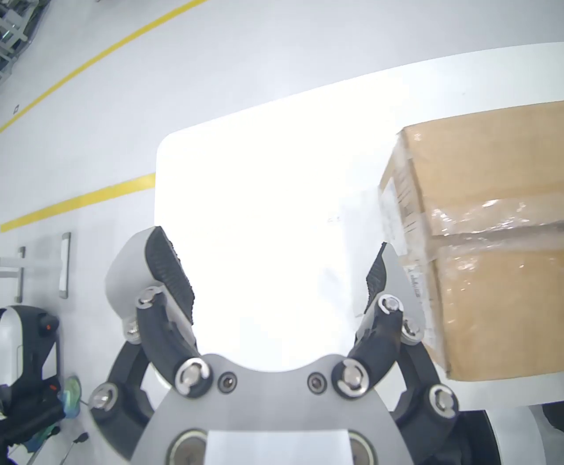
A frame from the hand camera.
[request] If you measured straight from the surface at (405, 118) to the surface at (312, 45) with a ruler, what would you get?
Options: 13.9 centimetres | 114.6 centimetres | 28.1 centimetres | 56.7 centimetres
[reply] 114.6 centimetres
[request] From the camera, how far is the surface at (386, 277)?
Options: 45.7 centimetres | 20.8 centimetres | 9.5 centimetres | 100.4 centimetres
[reply] 9.5 centimetres
[request] Give me the range from the camera to the surface at (312, 45).
Options: 55.5 centimetres | 112.9 centimetres | 467.8 centimetres | 229.8 centimetres
[reply] 112.9 centimetres
[request] For my depth test, please say which of the surface at (198, 103) and the surface at (484, 344) is the farther object.
Options: the surface at (198, 103) | the surface at (484, 344)
[reply] the surface at (198, 103)
[request] Which is farther away in this picture, the surface at (455, 152) or the surface at (326, 232)?
Options: the surface at (326, 232) | the surface at (455, 152)
[reply] the surface at (326, 232)
[request] please estimate depth for the surface at (405, 118)
Options: 17.2 centimetres | 36.4 centimetres | 25.0 centimetres | 53.0 centimetres
[reply] 36.4 centimetres
[request] Could you work out the distance between the surface at (198, 103) and the surface at (386, 277)?
Options: 111.6 centimetres | 156.2 centimetres
[reply] 156.2 centimetres
